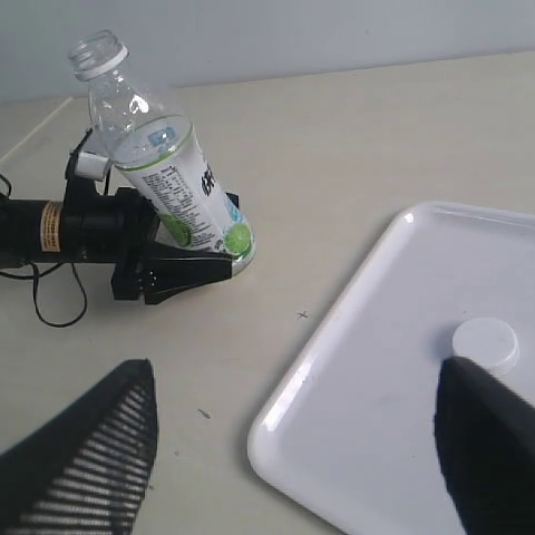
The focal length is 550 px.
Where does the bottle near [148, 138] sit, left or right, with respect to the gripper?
left
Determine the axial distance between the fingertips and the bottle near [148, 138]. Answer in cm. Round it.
30 cm
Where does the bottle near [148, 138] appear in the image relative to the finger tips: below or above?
above
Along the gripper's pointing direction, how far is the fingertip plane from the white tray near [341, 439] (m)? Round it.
0.19 m
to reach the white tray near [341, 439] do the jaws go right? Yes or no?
yes
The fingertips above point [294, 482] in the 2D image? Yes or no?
yes
